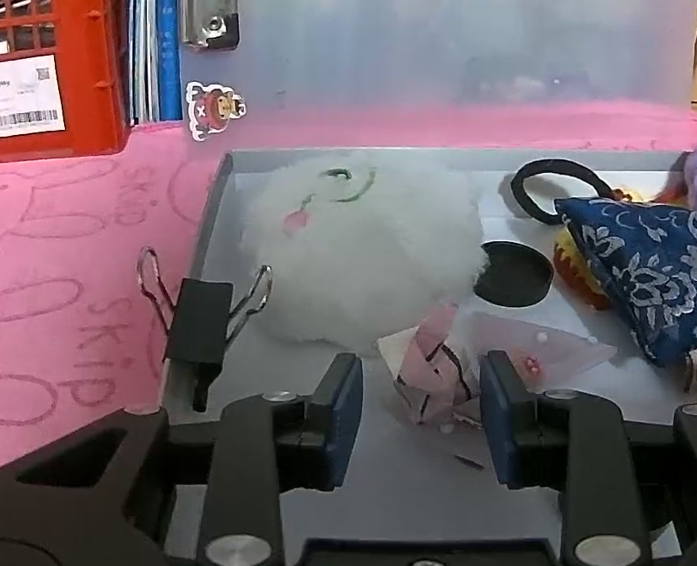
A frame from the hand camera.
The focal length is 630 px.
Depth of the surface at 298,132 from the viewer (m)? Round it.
About 0.33 m
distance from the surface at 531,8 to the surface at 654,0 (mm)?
About 89 mm
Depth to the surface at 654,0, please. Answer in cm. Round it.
About 34 cm
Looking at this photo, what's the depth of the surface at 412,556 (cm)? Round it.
About 6 cm
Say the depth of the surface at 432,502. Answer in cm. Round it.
About 15 cm
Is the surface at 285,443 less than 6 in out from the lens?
Yes
